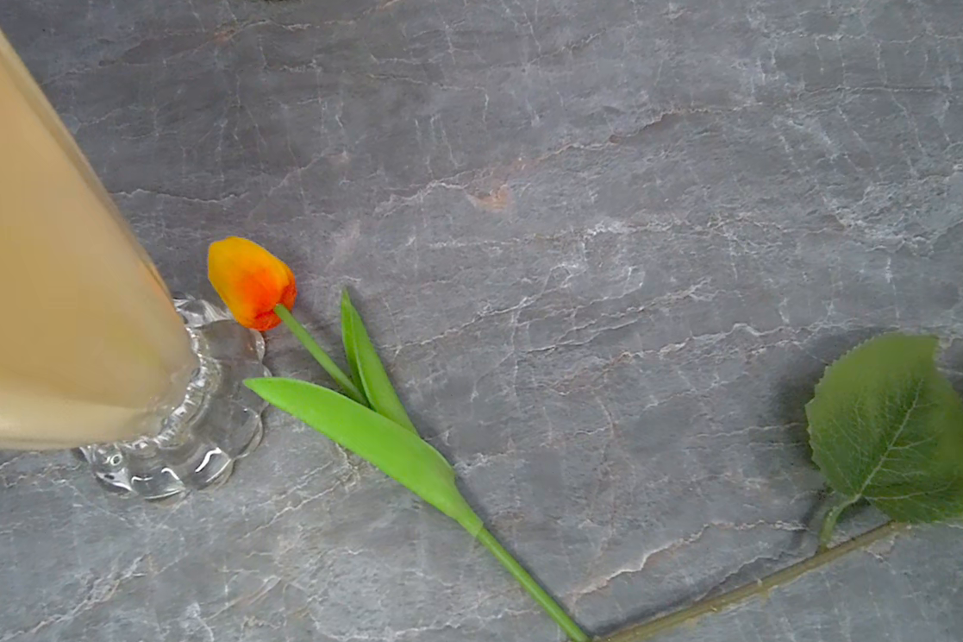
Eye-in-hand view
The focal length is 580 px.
To reach the big green leaf at pixel [891, 425] starting at the orange bloom at pixel [253, 282], which would be the wrong way to move in the image, right or left?
=> Left.
Would shoving the big green leaf at pixel [891, 425] rightward bring it closer to the middle of the picture?
=> No.
Suppose two grippers wait at opposite side edges of the image. Which one, right or left, has the longer reach to the orange bloom at pixel [253, 282]?
=> Right.
